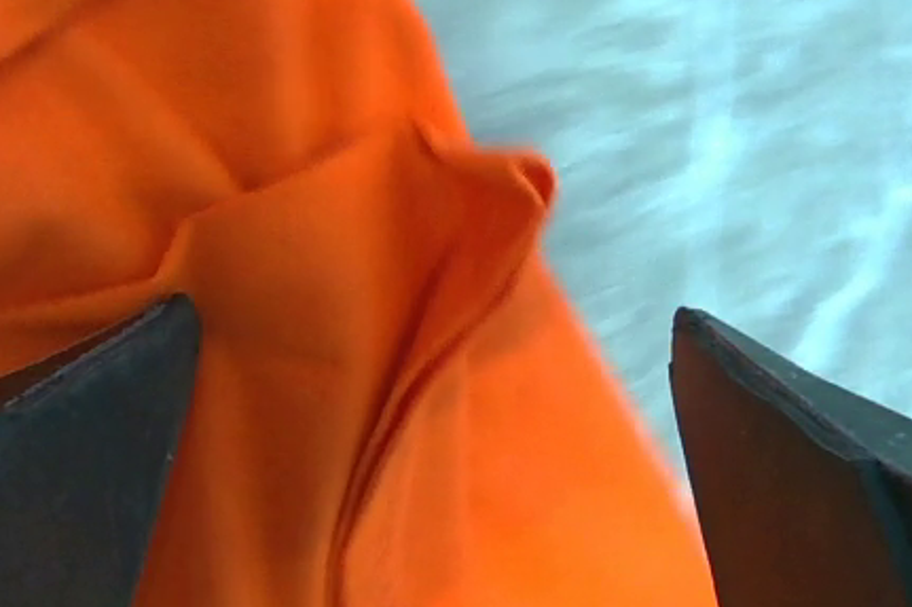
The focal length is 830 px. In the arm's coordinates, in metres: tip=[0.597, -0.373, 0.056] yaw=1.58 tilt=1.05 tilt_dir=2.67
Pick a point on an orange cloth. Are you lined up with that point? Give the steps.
Orange cloth: at (115, 60)
Spot straight below the gripper: (375, 312)
Gap right in the image ≈ -0.049 m
Gap up in the image ≈ 0.044 m
Image right, in the arm's axes = (cos(yaw), sin(yaw)) = (cos(1.58), sin(1.58)) = (-0.009, 1.000)
Image up, in the arm's axes = (-sin(yaw), cos(yaw)) = (-1.000, -0.009)
Move = gap right × image right + gap up × image up = -0.049 × (-0.009, 1.000) + 0.044 × (-1.000, -0.009) = (-0.044, -0.049) m
New position = tip + move = (0.597, -0.373) + (-0.044, -0.049) = (0.553, -0.422) m
Length of the move = √((-0.044)² + (-0.049)²) = 0.066 m
Lined up (within 0.02 m)? 0.066 ≥ 0.02, so no
